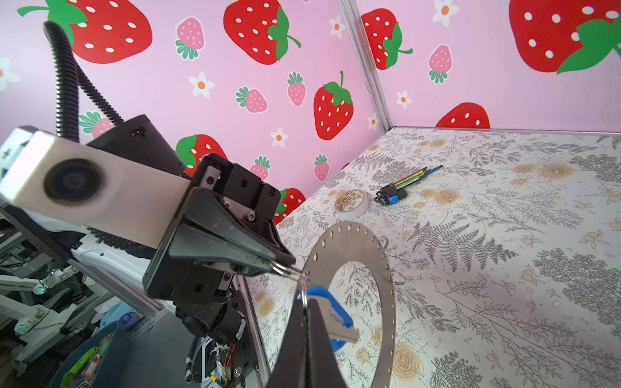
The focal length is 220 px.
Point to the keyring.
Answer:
[356,242]

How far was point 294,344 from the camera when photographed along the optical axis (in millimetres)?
69

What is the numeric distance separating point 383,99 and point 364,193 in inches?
17.20

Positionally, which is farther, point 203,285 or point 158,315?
point 158,315

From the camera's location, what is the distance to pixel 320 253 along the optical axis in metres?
0.12

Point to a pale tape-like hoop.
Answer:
[351, 203]

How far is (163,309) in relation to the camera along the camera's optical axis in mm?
674

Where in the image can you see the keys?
[331,304]

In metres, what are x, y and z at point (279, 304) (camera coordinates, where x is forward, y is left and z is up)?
(0.470, 0.059, -0.235)

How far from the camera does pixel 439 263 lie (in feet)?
1.21

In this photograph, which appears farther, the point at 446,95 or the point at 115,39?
the point at 446,95

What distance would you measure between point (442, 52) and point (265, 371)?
0.79 meters

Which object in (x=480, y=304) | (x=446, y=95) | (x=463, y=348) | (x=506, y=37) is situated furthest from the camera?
(x=446, y=95)

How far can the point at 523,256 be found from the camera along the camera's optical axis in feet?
1.04

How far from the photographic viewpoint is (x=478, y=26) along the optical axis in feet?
1.60

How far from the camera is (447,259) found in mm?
368

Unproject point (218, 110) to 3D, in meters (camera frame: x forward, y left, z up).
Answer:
(0.639, 0.258, 0.213)

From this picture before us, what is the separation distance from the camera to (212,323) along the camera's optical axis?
40.2 centimetres

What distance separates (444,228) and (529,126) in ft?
1.15

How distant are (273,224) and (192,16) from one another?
65.2 cm
